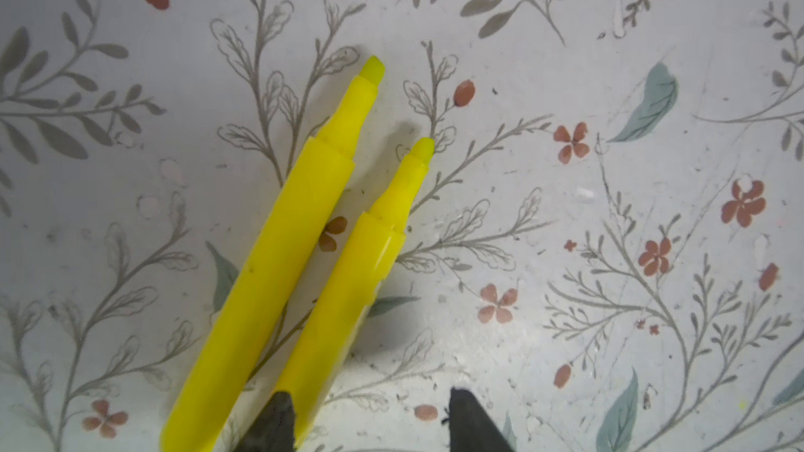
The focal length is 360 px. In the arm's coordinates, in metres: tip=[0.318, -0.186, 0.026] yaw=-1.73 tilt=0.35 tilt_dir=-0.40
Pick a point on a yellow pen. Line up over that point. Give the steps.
Yellow pen: at (315, 186)
Going straight down, the gripper lands at: (377, 371)
Gap right in the picture ~ -0.017 m
Gap up in the picture ~ 0.055 m
Picture right, in the arm's axes = (cos(yaw), sin(yaw)) = (cos(-1.73), sin(-1.73)) = (-0.159, -0.987)
Picture up, in the arm's axes = (-sin(yaw), cos(yaw)) = (0.987, -0.159)
Move = gap right * picture right + gap up * picture up = -0.017 * (-0.159, -0.987) + 0.055 * (0.987, -0.159) = (0.057, 0.008) m
Goal = tip + move = (0.318, -0.186) + (0.057, 0.008) = (0.375, -0.178) m
Length of the move = sqrt(0.057**2 + 0.008**2) = 0.058 m
Lined up before the move (within 0.02 m)? 0.058 >= 0.02, so no
